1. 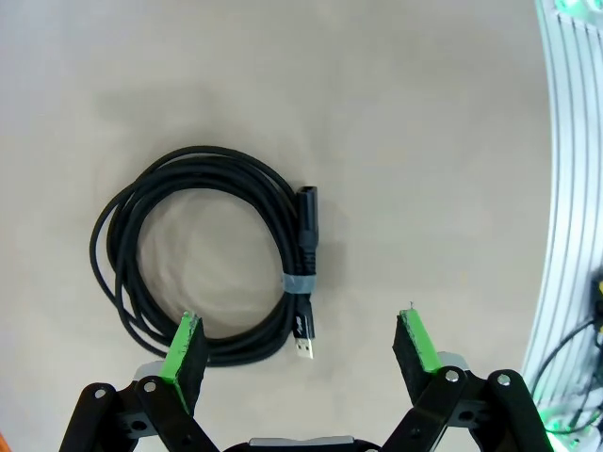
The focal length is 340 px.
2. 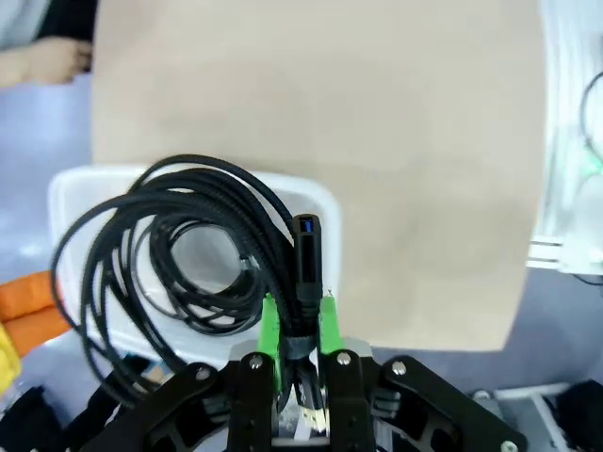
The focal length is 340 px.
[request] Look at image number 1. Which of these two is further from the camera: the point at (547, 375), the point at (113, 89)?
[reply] The point at (547, 375).
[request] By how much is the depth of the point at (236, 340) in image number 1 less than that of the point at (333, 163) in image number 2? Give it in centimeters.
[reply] 16.8 cm.
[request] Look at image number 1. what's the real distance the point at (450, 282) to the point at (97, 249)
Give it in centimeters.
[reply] Approx. 24.5 cm.
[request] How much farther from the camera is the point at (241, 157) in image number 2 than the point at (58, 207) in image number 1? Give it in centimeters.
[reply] 18.3 cm.
